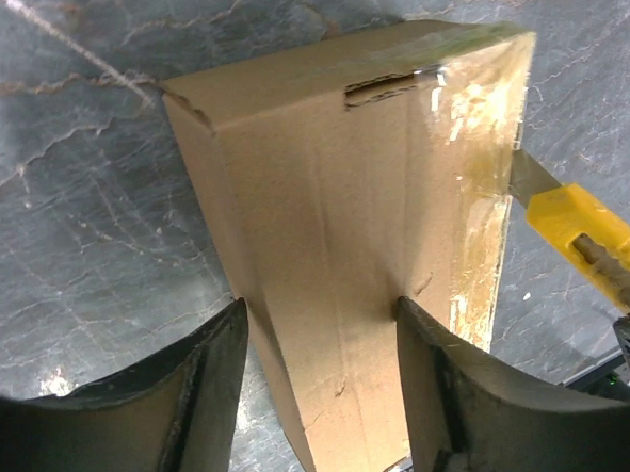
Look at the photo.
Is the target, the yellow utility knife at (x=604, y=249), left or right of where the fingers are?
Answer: The yellow utility knife at (x=604, y=249)? right.
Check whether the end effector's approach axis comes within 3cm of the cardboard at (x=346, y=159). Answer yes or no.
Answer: no
